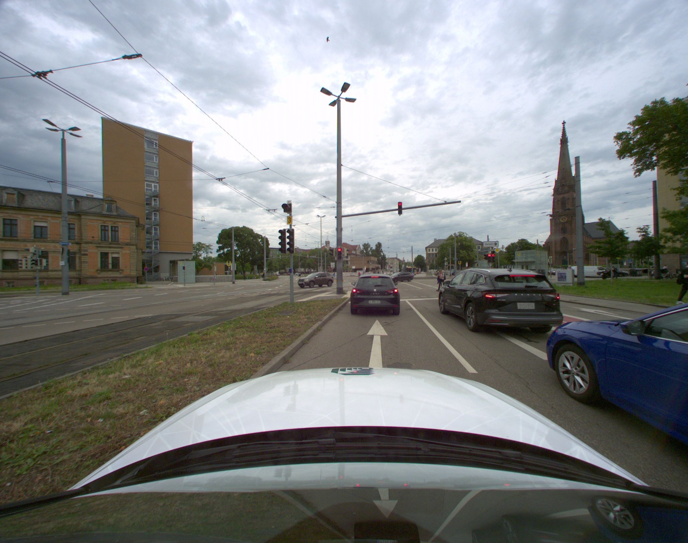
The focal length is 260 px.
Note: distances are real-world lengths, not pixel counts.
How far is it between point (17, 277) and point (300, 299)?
4603 centimetres

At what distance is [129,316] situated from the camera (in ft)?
32.2

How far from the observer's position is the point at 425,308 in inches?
411

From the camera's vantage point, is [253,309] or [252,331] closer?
[252,331]

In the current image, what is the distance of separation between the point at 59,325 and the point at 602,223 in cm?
3562

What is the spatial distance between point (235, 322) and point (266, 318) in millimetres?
956

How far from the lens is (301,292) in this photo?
817 inches

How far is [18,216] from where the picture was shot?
113 ft

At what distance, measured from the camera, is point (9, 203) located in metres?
34.2

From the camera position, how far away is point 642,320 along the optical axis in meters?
2.38

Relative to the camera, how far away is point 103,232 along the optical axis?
3931 cm

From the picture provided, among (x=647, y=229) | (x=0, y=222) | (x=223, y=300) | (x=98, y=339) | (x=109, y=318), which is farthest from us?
(x=0, y=222)

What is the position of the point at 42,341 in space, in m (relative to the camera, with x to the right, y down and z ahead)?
(-7.25, 1.68, 6.09)

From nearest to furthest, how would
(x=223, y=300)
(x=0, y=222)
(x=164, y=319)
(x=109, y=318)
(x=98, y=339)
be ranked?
1. (x=98, y=339)
2. (x=164, y=319)
3. (x=109, y=318)
4. (x=223, y=300)
5. (x=0, y=222)

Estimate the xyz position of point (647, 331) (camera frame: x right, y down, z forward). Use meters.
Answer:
(2.74, 0.56, 2.36)

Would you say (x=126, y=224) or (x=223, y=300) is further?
(x=126, y=224)

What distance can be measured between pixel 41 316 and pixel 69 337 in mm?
6855

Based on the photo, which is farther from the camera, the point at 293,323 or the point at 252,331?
the point at 293,323

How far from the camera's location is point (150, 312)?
10715mm

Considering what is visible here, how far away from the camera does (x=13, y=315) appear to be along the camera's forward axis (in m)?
11.2

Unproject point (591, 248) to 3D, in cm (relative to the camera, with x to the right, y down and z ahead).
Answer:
(2182, -192, 2315)

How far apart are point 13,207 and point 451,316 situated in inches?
2162

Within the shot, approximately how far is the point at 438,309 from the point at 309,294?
33.5ft
